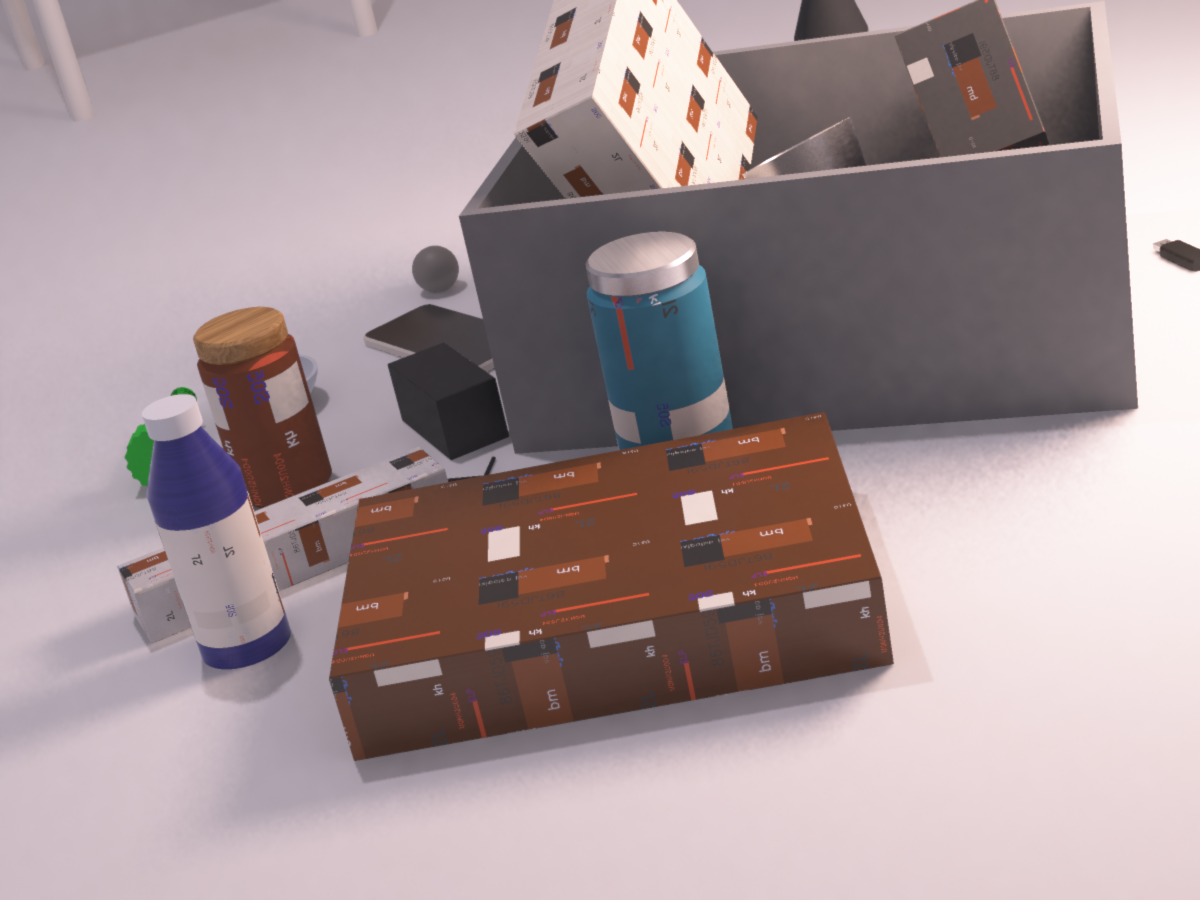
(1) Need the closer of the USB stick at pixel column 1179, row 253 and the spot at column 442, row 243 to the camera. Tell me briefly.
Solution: The USB stick at pixel column 1179, row 253, it seems.
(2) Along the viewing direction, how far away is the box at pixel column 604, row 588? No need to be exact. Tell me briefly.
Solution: The depth is 948mm.
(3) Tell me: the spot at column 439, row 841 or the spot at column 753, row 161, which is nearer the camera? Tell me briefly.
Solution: The spot at column 439, row 841 is closest.
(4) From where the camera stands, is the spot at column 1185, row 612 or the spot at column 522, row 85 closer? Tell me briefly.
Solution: The spot at column 1185, row 612 sits closer.
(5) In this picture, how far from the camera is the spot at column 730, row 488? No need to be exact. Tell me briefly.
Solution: I'd estimate 1017mm.
